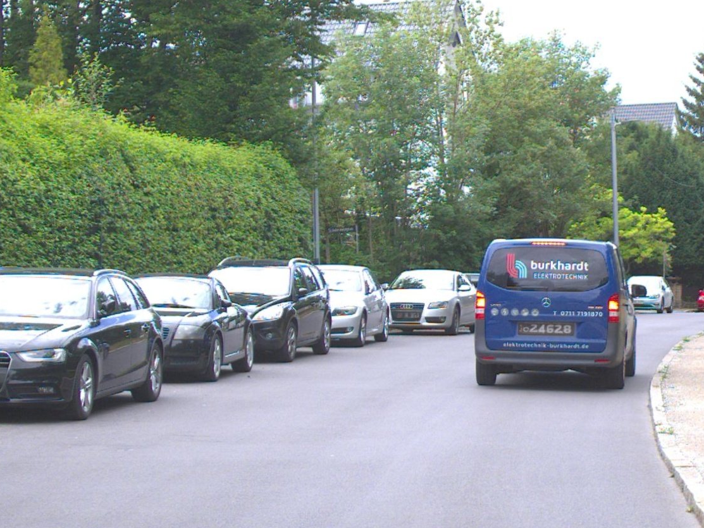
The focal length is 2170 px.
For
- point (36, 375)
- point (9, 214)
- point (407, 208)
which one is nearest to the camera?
point (36, 375)

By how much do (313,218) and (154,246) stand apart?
11568 millimetres

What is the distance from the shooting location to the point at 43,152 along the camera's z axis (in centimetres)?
3158

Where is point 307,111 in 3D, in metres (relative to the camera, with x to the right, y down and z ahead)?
(-0.97, -3.35, 48.11)

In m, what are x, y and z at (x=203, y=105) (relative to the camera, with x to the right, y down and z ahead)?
(-3.26, -3.46, 48.02)

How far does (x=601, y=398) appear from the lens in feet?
84.7

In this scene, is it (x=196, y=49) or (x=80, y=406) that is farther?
(x=196, y=49)

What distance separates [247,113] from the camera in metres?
48.1

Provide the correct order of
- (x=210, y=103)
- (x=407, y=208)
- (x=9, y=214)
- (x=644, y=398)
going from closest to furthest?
(x=644, y=398) < (x=9, y=214) < (x=210, y=103) < (x=407, y=208)

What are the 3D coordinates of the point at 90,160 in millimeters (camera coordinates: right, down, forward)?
(-3986, -1563, 33320)

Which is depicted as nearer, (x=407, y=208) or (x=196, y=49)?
(x=196, y=49)

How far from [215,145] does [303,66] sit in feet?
19.8

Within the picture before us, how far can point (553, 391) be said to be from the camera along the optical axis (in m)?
26.5

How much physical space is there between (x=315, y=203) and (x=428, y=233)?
1049 inches

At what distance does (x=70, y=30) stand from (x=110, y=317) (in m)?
24.4

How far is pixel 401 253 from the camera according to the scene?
245 ft

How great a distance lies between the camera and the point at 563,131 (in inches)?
3067

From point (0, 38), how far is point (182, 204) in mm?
17734

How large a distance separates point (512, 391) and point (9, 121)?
895 cm

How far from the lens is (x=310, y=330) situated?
107 ft

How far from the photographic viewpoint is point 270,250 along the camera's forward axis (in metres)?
43.9

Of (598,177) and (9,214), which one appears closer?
(9,214)

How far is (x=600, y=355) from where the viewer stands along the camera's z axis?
25945 mm
